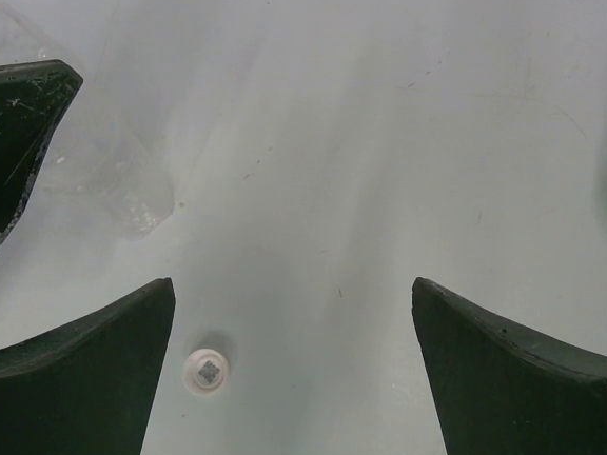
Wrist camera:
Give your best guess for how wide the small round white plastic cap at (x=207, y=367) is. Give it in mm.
32 mm

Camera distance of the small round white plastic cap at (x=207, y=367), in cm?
28.5 cm

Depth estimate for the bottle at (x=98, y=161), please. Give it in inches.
13.8 in

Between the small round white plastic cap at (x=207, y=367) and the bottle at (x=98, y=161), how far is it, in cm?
20.0 cm

